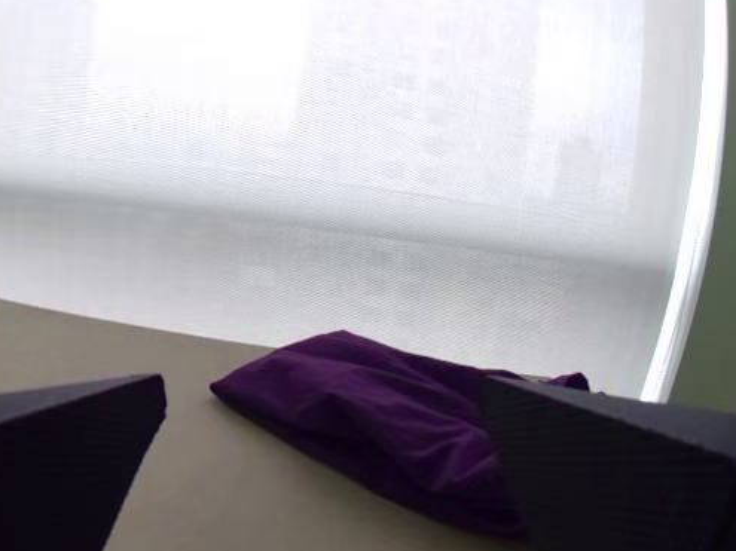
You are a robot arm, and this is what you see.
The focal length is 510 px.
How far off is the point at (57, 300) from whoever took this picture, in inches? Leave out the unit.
24.6
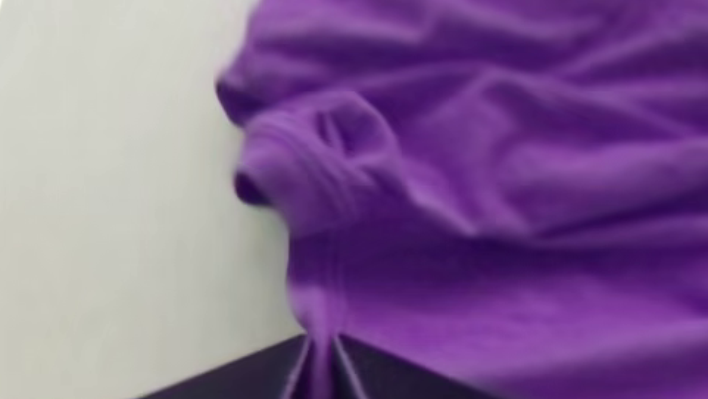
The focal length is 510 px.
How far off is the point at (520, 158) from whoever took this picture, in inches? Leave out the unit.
6.0
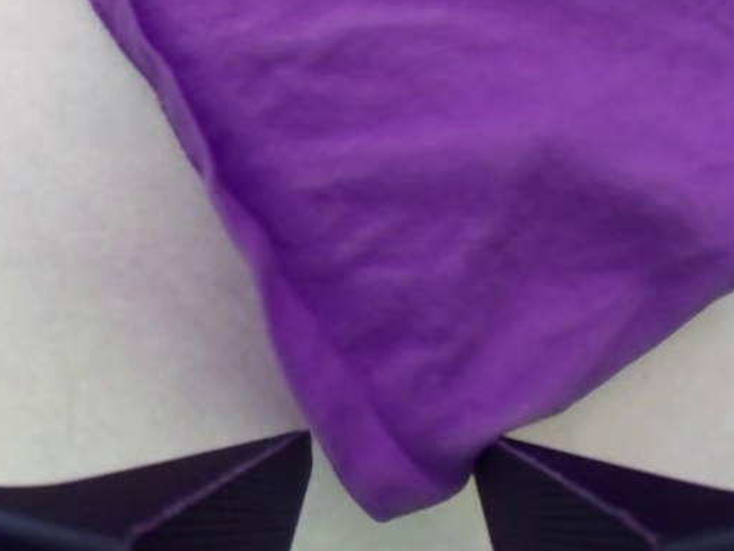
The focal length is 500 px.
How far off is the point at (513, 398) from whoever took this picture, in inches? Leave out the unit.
3.8
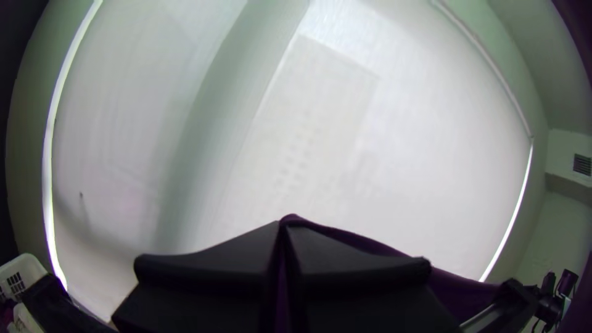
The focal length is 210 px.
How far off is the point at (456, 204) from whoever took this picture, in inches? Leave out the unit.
19.3
